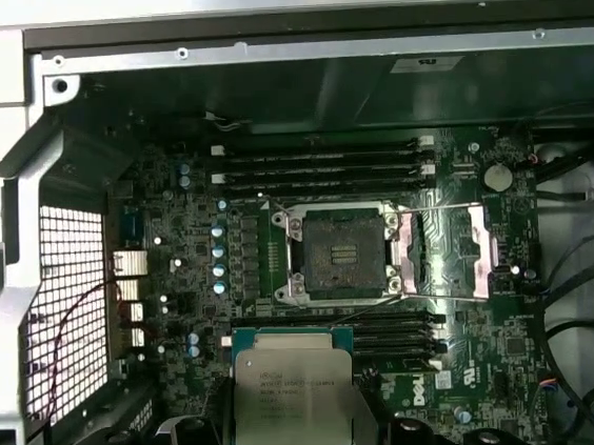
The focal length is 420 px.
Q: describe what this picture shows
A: A wrist camera view looking into an open computer case with a green motherboard, an open processor socket, long black slots on both sides of it, and a CPU held at the bottom edge.
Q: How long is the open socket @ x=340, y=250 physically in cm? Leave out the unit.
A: 13.7
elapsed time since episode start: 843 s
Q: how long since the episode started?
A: 843 s
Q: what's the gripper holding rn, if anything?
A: It's holding a CPU with a silver metal top and a green edge.
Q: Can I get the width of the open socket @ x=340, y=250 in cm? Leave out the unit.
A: 7.1
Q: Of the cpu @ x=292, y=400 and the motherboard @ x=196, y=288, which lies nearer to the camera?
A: cpu
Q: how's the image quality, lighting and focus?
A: Usable but a bit soft, with dark areas inside the case
